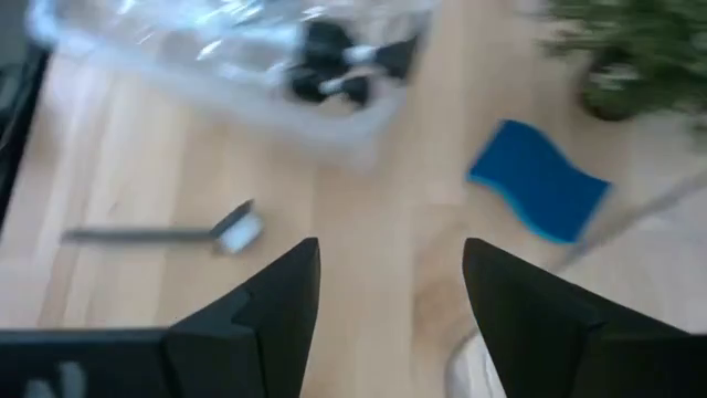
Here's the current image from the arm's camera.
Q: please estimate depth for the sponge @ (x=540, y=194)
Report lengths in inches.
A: About 12.3 in
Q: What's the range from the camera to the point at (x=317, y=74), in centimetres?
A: About 20.9 cm
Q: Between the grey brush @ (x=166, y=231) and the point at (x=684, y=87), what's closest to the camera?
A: The point at (x=684, y=87)
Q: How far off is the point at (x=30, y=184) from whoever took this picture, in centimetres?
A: About 37.6 cm
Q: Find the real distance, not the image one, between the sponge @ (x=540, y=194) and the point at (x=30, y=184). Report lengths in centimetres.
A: About 51.2 cm
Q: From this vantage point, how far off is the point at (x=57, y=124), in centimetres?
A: About 39.1 cm
